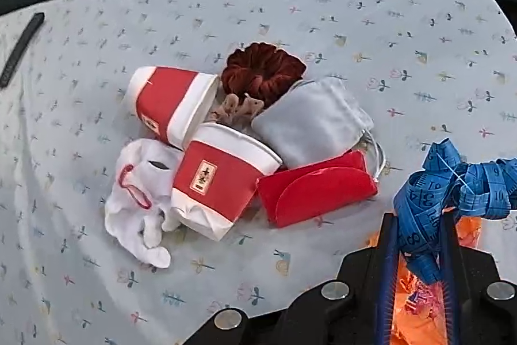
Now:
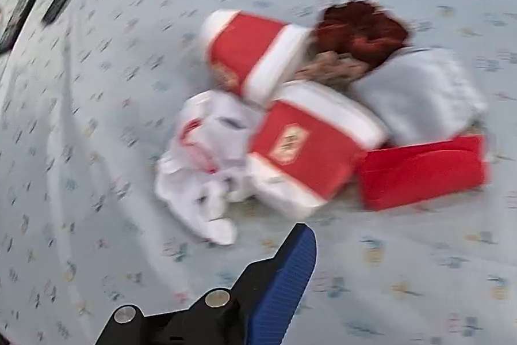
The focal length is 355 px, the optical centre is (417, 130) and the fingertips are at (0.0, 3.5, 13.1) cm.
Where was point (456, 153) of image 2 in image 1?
[340, 170]
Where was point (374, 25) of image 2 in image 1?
[273, 63]
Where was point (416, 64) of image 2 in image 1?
[306, 95]
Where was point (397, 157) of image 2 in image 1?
[289, 179]
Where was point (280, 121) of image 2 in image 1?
[194, 159]
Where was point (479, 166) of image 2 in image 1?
[369, 179]
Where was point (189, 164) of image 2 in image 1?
[129, 203]
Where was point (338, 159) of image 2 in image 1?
[242, 186]
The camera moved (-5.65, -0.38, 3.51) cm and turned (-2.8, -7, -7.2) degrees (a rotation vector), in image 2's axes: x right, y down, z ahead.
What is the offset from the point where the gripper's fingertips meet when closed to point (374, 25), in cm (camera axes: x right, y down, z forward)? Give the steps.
In image 1: (273, 63)
Lens distortion: too large to triangulate
Depth ≈ 31.4 cm
Right of the camera ≈ -4.0 cm
Down from the camera ≈ -9.5 cm
From the fingertips = (right, down, depth) − fingertips = (-4.0, -9.5, 31.4) − (0.0, 3.5, 13.1) = (-4.0, -13.0, 18.3) cm
Would the fingertips close on that exact spot? no
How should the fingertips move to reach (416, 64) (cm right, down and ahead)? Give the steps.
In image 1: (306, 95)
Lens distortion: too large to triangulate
Depth ≈ 27.7 cm
Right of the camera = (x − centre x) × depth / focal length = (416 − 417) × 27.7 / 355 = -0.1 cm
Down from the camera = (y − centre y) × depth / focal length = (64 − 130) × 27.7 / 355 = -5.1 cm
From the fingertips = (right, down, depth) − fingertips = (-0.1, -5.1, 27.7) − (0.0, 3.5, 13.1) = (-0.1, -8.6, 14.6) cm
Would the fingertips close on that exact spot? no
